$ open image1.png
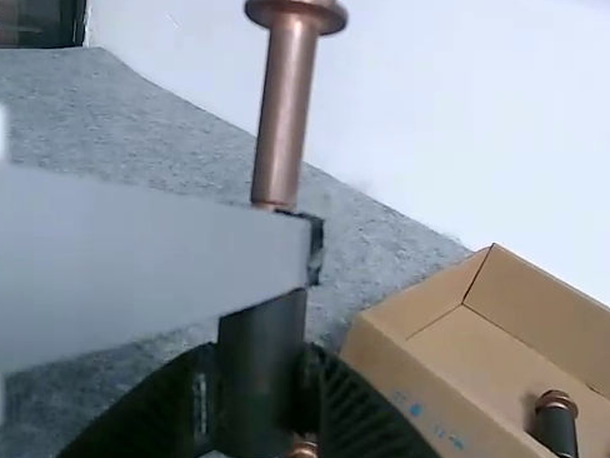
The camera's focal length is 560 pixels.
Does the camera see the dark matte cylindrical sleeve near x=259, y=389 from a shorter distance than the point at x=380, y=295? yes
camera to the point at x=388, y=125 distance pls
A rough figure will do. 497 mm
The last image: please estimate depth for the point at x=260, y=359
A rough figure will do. 120 mm
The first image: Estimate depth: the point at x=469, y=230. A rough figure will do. 477 mm
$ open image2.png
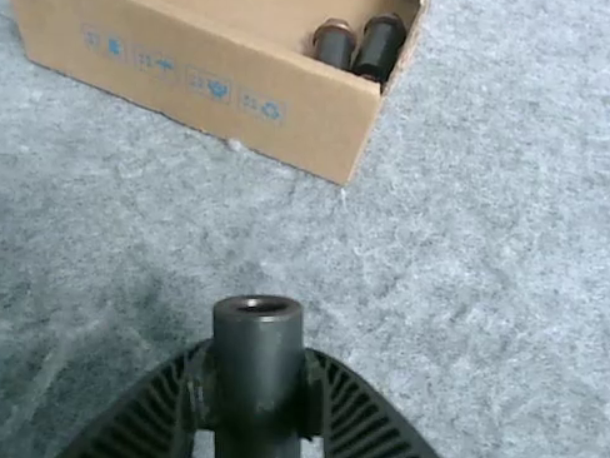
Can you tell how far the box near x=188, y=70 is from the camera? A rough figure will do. 216 mm
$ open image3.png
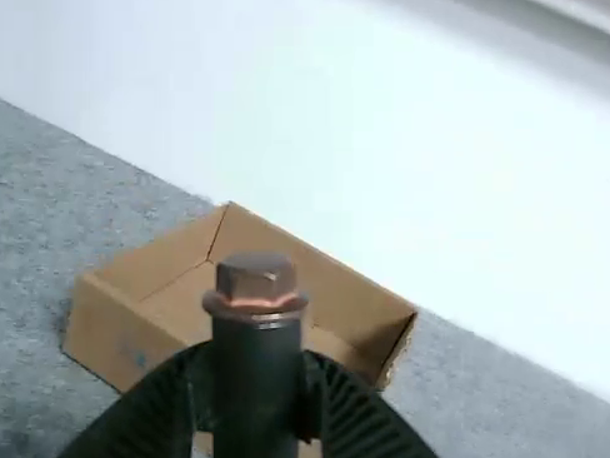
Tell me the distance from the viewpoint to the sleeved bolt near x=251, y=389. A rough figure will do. 107 mm
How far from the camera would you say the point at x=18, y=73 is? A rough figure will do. 518 mm
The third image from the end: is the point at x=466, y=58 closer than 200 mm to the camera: no
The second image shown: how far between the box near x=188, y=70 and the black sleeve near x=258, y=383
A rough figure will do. 144 mm
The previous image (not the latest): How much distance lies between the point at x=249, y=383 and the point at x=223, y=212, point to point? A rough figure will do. 117 mm
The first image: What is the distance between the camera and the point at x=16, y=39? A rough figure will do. 659 mm
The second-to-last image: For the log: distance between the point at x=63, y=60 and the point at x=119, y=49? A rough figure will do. 34 mm
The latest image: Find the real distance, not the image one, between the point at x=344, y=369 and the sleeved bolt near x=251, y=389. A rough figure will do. 21 mm
